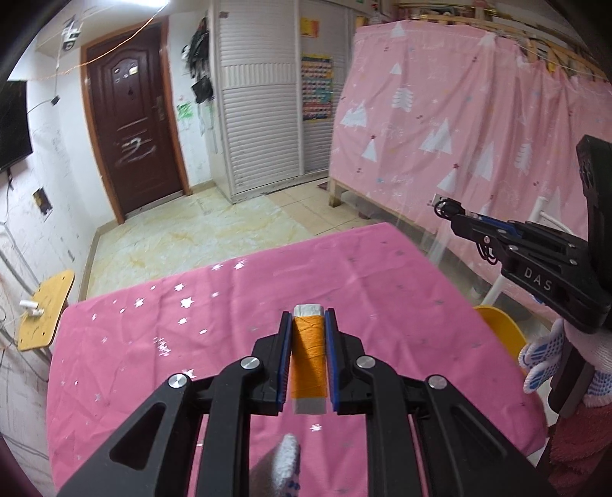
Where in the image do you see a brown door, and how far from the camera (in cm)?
(130, 122), 146.5 cm

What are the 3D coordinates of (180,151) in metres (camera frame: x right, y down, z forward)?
(-1.268, -1.094, 1.909)

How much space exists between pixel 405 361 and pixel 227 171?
6.453 feet

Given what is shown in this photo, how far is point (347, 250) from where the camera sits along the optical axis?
326 millimetres

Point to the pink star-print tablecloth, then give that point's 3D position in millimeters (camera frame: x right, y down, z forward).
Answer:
[184,344], at (-131, 89, 214)

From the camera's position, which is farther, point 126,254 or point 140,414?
point 126,254

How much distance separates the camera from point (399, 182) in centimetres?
130.1

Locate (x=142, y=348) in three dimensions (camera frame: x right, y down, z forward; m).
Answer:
(-0.185, 0.099, 0.203)

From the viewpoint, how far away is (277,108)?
1686mm

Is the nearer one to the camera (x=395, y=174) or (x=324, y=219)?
(x=395, y=174)

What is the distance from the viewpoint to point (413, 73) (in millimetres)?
948

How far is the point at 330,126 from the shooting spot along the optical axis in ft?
6.96

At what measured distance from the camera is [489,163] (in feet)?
2.73

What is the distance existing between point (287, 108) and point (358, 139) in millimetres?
795

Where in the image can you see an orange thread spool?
[308, 356]

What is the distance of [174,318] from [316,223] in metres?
1.56

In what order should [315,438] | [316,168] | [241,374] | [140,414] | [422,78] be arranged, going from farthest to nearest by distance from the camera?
[316,168] > [422,78] > [315,438] > [241,374] > [140,414]

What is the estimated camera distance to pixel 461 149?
92.9 cm

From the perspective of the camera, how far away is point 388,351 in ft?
0.69

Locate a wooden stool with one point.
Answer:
(42, 310)

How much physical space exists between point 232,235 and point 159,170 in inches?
49.22

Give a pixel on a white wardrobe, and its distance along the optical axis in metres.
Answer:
(260, 107), 1.601 metres

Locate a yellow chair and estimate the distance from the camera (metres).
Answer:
(501, 333), 0.354 metres
